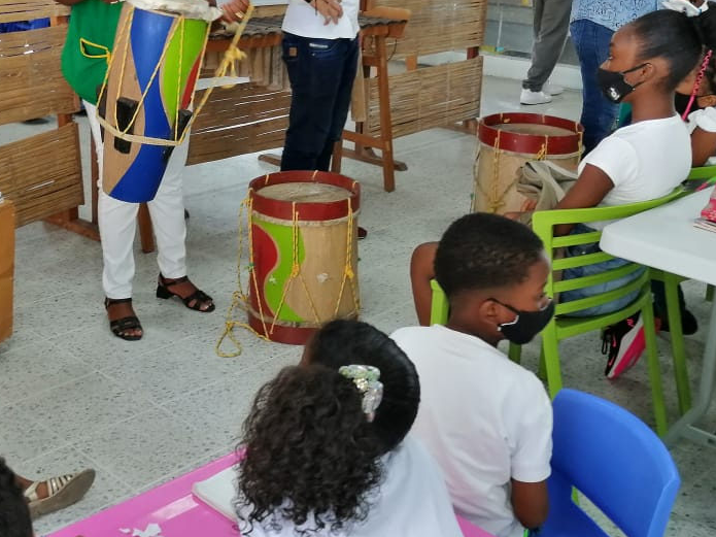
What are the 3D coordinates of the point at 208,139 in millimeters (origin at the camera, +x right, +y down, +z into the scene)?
(-693, -598, 4503)

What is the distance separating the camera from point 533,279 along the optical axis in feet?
6.10

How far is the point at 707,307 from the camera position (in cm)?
368

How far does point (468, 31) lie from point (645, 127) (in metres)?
3.13

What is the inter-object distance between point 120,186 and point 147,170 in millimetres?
110

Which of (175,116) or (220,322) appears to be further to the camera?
(220,322)

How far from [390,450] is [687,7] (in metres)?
2.38

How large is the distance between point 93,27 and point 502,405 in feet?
6.18

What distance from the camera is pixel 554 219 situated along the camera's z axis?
2.38 meters

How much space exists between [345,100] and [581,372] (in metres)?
1.35

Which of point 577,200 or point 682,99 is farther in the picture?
point 682,99

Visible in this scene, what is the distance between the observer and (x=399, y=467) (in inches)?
46.7

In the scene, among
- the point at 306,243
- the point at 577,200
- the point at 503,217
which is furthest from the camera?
the point at 306,243

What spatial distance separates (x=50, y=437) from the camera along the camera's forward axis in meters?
2.64

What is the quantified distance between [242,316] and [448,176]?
203cm

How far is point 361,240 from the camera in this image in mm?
4183

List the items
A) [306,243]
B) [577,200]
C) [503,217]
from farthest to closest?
1. [306,243]
2. [577,200]
3. [503,217]

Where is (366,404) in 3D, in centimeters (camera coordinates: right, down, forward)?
(1, 16, 116)

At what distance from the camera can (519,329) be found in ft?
6.33

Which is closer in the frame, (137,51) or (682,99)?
(137,51)

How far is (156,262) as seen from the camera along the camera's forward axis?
389cm

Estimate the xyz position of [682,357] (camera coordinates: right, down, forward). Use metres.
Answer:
(0.88, 0.24, 2.85)

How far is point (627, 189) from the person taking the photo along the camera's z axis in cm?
260
